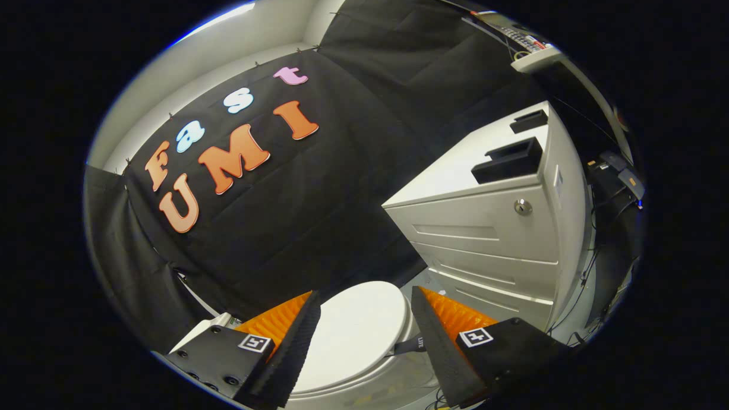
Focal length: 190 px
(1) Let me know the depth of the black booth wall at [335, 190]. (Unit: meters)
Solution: 1.049m
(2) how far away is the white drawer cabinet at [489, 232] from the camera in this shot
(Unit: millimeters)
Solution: 202mm
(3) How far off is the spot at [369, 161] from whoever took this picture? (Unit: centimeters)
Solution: 111.8cm
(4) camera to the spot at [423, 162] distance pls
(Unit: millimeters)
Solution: 1200mm
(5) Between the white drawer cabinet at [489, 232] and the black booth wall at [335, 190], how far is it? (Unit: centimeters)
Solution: 91.1cm
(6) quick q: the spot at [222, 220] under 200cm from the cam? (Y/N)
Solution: Y
